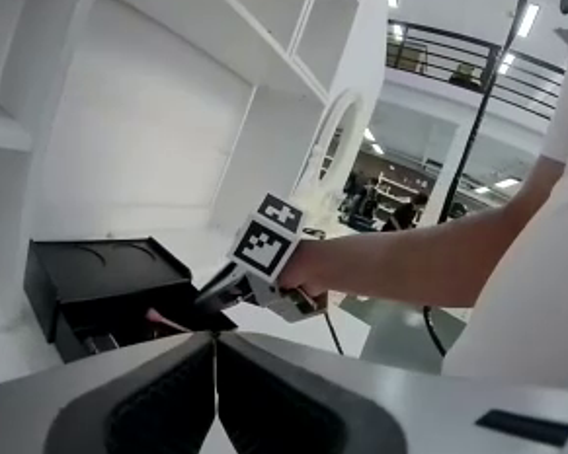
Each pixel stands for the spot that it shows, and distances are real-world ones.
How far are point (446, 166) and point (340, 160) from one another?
268.0 centimetres

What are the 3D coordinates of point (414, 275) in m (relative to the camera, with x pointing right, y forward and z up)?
(0.141, 0.317, -0.053)

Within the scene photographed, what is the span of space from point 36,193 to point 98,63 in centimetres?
33.3

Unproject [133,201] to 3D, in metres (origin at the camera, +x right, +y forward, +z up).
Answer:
(-0.362, 0.648, 0.057)

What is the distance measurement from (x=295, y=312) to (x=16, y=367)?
1.151 ft

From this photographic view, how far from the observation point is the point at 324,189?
6.498 feet

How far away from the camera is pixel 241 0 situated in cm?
53.4

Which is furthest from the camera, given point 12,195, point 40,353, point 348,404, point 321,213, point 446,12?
point 446,12

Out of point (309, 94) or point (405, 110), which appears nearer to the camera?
point (309, 94)

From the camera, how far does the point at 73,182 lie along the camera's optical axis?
0.481m

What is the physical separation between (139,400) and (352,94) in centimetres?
181.9

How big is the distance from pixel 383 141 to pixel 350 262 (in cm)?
504.0

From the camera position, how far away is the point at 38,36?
0.212 m

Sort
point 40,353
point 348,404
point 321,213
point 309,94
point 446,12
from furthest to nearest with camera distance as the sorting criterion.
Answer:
point 446,12, point 321,213, point 309,94, point 40,353, point 348,404

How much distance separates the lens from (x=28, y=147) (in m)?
0.210

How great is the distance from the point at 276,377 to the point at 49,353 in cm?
36.5

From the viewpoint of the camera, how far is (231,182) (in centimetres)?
93.7

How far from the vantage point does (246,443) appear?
0.305 ft

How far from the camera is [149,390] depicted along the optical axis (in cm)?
6.8

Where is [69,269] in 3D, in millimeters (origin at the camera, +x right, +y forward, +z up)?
(-300, 348, -70)

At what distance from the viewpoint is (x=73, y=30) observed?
18.9 centimetres

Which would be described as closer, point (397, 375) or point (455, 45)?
point (397, 375)

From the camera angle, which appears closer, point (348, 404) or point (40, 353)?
point (348, 404)
